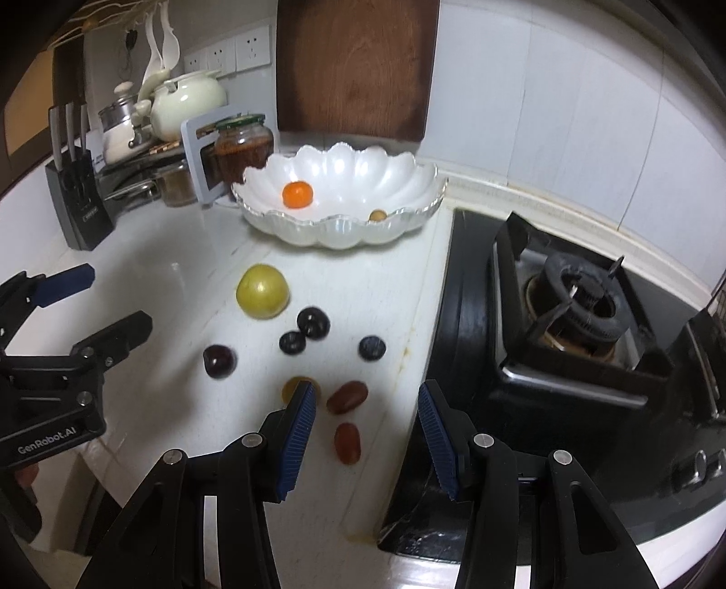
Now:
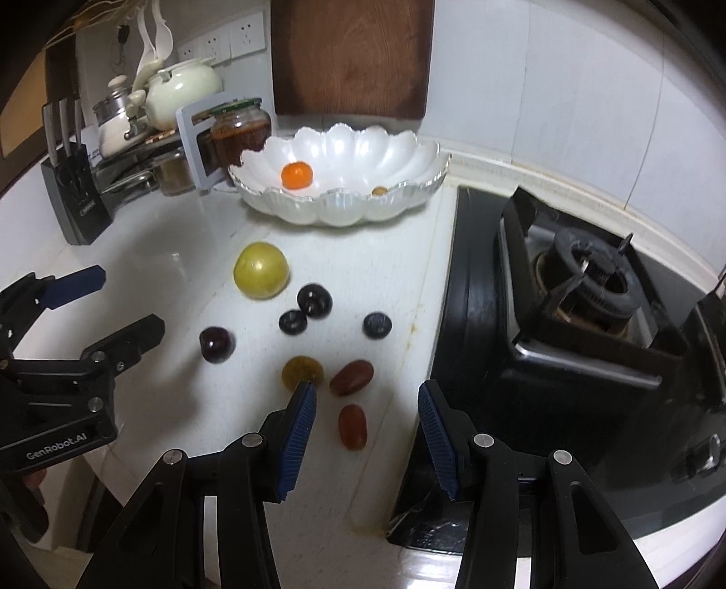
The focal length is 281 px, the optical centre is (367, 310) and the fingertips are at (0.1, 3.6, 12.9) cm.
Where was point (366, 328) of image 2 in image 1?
[362, 351]
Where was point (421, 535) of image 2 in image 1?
[410, 543]
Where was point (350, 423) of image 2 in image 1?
[345, 439]
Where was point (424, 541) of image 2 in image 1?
[413, 548]
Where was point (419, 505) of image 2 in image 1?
[407, 516]
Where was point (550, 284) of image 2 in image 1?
[539, 309]
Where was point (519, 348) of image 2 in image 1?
[506, 371]
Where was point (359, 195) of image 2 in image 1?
[358, 221]
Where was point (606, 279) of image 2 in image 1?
[594, 303]
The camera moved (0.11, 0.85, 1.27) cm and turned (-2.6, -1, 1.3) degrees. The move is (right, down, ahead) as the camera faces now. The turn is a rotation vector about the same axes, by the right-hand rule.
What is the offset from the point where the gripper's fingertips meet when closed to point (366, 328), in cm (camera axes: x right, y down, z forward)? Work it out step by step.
Match in image 1: (362, 351)
Lens distortion: small
With the camera's turn undone = (362, 351) rotated by (2.6, 1, -1.3) degrees = (368, 338)
Parallax in y = 338 - 328 = 10 px
Pixels from centre = 338 - 310 = 28 px
Depth = (focal length * move down - pixels from centre * move ahead) / parallax = (281 * 0.85 - 28 * 1.27) / 10 = (238.85 - 35.56) / 10 = 203.29 / 10 = 20.3 cm
Right of the camera = (x - centre x) * depth / focal length = (366 - 367) * 20.3 / 281 = -0.1 cm
Down from the camera = (y - centre y) * depth / focal length = (328 - 310) * 20.3 / 281 = 1.3 cm
From the fingertips = (right, down, depth) - fingertips = (-0.1, 1.3, 20.3) - (0.1, 3.6, 12.9) = (-0.2, -2.3, 7.4) cm
Between the fingers? no
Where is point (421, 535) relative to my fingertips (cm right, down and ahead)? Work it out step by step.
Match in image 1: (410, 543)
Lens distortion: too large to triangulate
Depth ~ 11.6 cm
Right of the camera ~ 3.0 cm
Down from the camera ~ 12.5 cm
From the fingertips = (right, down, depth) - fingertips = (3.0, 12.5, 11.6) - (0.1, 3.6, 12.9) = (2.9, 8.9, -1.3) cm
Between the fingers? no
